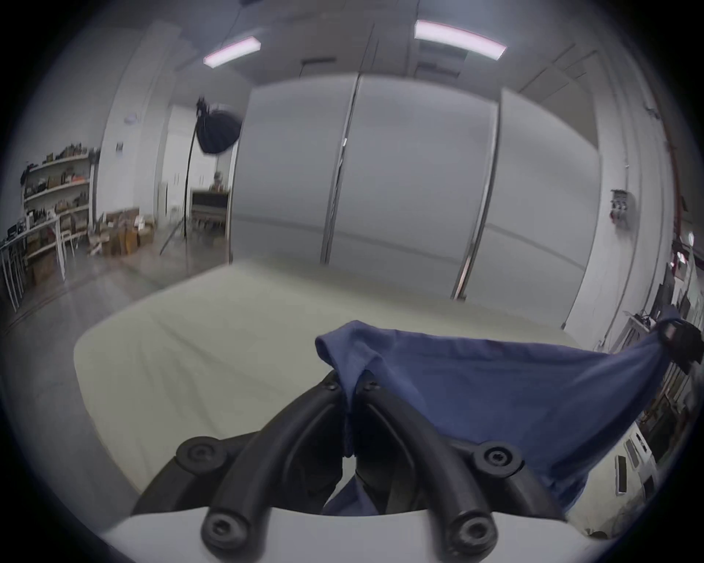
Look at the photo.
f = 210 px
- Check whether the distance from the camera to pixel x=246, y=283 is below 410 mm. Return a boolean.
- False
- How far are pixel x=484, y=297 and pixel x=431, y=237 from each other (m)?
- Measured in 3D, the distance from pixel x=484, y=297 to pixel x=431, y=237 is 0.607 m.
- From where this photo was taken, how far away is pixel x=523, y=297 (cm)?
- The distance between the lens and pixel x=523, y=297 is 124.2 cm.
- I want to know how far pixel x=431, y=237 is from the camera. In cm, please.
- Along the camera's viewing axis, pixel x=431, y=237 is 132.5 cm out.
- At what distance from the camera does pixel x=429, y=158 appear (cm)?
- Measured from the camera, pixel x=429, y=158 is 115.4 cm away.
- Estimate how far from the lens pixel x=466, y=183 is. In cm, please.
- The z-distance from the camera to pixel x=466, y=183 is 114.7 cm.
